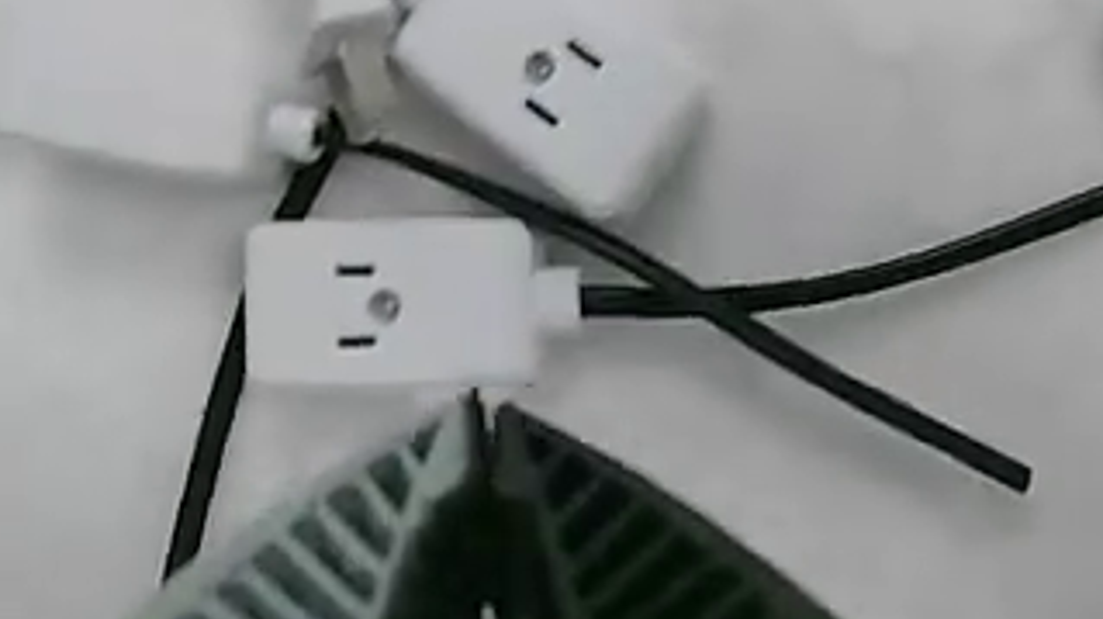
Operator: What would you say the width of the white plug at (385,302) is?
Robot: The white plug at (385,302) measures 27 millimetres across.
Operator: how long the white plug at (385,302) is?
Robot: The object referred to as the white plug at (385,302) is roughly 53 millimetres long.
